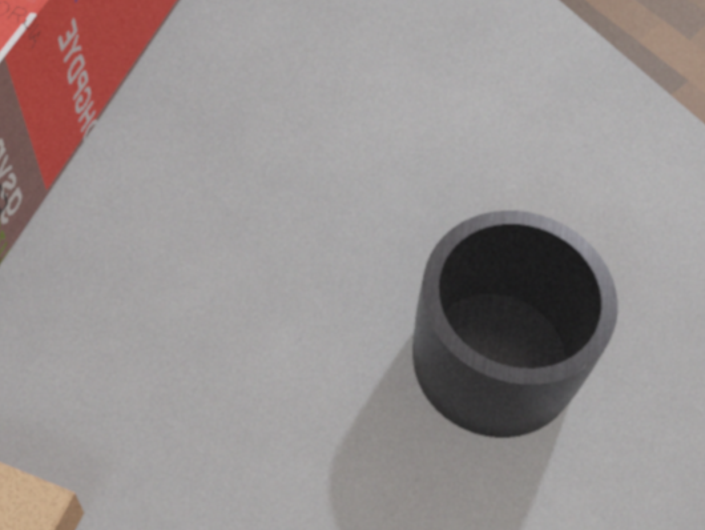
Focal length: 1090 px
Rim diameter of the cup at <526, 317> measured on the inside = 4.1 cm
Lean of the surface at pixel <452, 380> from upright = 1°
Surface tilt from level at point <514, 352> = 0°
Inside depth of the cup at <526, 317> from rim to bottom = 3.6 cm
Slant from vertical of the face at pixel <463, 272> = 2°
